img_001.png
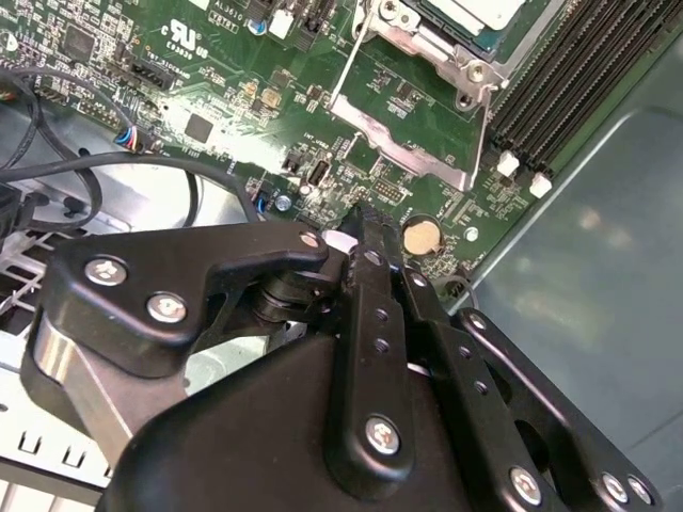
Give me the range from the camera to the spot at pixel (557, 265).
~0.188 meters
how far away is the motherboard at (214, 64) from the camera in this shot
~0.185 meters
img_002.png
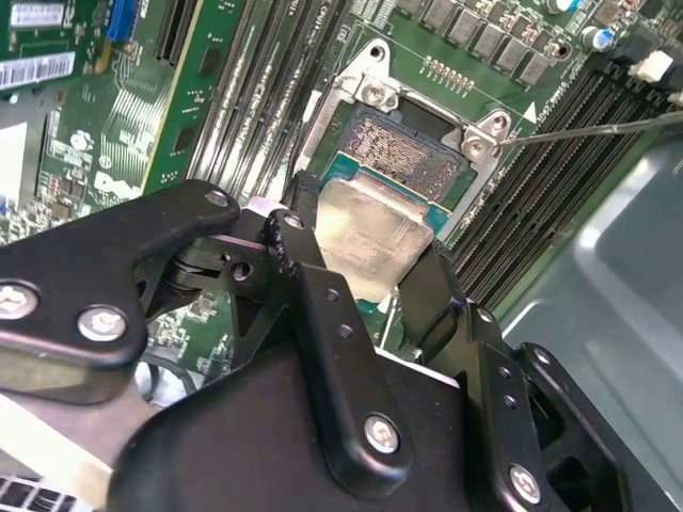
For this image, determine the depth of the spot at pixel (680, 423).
~0.126 meters
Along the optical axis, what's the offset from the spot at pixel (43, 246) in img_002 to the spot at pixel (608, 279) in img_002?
~0.106 meters
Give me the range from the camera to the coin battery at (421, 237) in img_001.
~0.221 meters
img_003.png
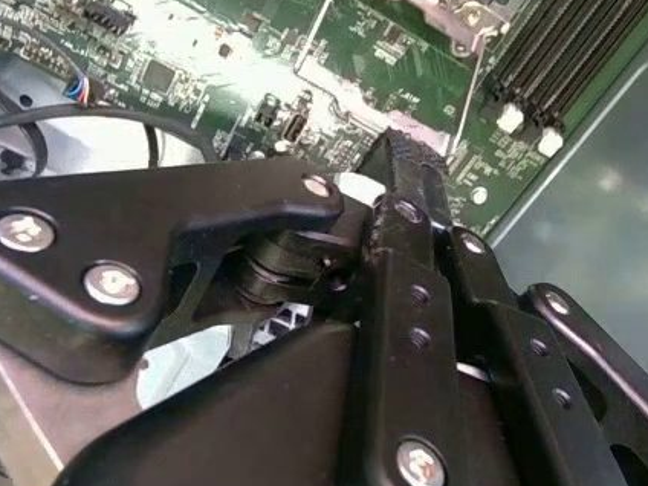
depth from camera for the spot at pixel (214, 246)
~0.096 meters
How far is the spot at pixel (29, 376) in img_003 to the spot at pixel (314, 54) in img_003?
~0.197 meters
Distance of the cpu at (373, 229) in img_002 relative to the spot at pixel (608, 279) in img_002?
~0.105 meters
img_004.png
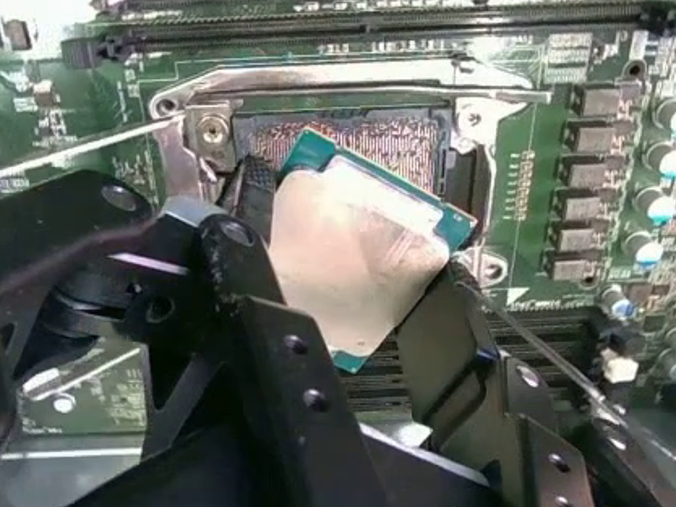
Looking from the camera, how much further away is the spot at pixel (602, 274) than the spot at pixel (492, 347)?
~0.081 meters
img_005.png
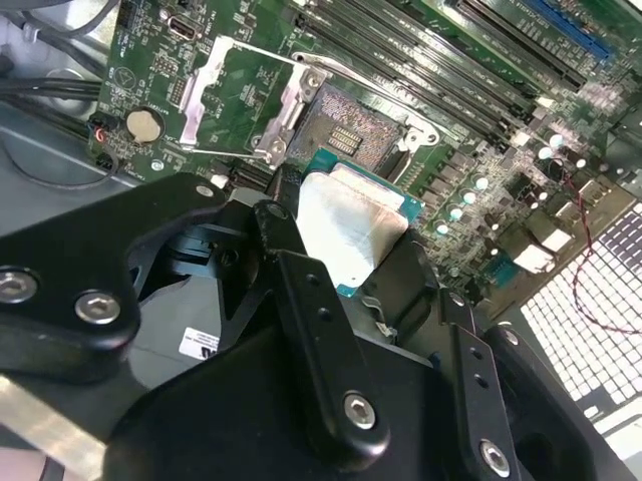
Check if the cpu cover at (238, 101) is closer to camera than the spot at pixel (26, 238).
no
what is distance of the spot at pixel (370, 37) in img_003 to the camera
~0.236 meters
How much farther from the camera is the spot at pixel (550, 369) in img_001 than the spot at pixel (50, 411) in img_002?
0.111 meters
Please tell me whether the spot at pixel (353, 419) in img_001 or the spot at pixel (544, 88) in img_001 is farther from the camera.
the spot at pixel (544, 88) in img_001
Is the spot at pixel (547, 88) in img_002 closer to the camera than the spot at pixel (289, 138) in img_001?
yes
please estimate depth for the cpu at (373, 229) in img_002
~0.141 meters
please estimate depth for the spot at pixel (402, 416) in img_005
~0.074 meters
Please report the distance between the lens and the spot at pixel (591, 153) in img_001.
~0.199 meters
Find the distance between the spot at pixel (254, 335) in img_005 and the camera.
~0.076 meters
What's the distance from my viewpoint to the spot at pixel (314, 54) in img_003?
~0.241 meters
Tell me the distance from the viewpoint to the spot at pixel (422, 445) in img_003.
~0.066 meters
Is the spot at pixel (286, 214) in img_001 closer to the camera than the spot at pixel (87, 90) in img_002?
no
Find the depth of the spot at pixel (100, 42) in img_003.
~0.243 meters
